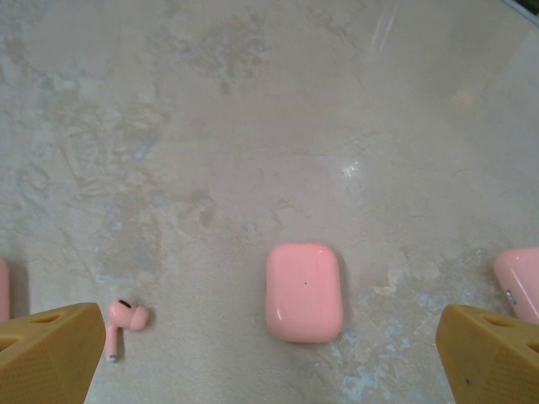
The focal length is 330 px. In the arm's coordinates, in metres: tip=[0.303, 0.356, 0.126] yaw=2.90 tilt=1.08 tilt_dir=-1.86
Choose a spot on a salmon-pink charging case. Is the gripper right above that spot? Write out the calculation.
Salmon-pink charging case: pixel (304, 300)
Spot straight below the gripper: (257, 379)
Offset right in the picture ≈ 0.025 m
Offset up in the picture ≈ 0.037 m
Picture right, in the arm's axes = (cos(yaw), sin(yaw)) = (cos(2.90), sin(2.90)) = (-0.971, 0.239)
Picture up, in the arm's axes = (-sin(yaw), cos(yaw)) = (-0.239, -0.971)
Move = offset right · picture right + offset up · picture up = 0.025 · (-0.971, 0.239) + 0.037 · (-0.239, -0.971) = (-0.033, -0.030) m
New position = tip + move = (0.303, 0.356) + (-0.033, -0.030) = (0.270, 0.326) m
Length of the move = √((-0.033)² + (-0.030)²) = 0.045 m
Lined up (within 0.02 m)? 0.045 ≥ 0.02, so no
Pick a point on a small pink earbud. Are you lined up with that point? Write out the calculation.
Small pink earbud: pixel (128, 316)
Spot straight below the gripper: (257, 379)
Offset right in the picture ≈ -0.074 m
Offset up in the picture ≈ 0.030 m
Picture right, in the arm's axes = (cos(yaw), sin(yaw)) = (cos(2.90), sin(2.90)) = (-0.971, 0.239)
Picture up, in the arm's axes = (-sin(yaw), cos(yaw)) = (-0.239, -0.971)
Move = offset right · picture right + offset up · picture up = -0.074 · (-0.971, 0.239) + 0.030 · (-0.239, -0.971) = (0.065, -0.047) m
New position = tip + move = (0.303, 0.356) + (0.065, -0.047) = (0.368, 0.309) m
Length of the move = √(0.065² + (-0.047)²) = 0.080 m
Lined up (within 0.02 m)? 0.080 ≥ 0.02, so no
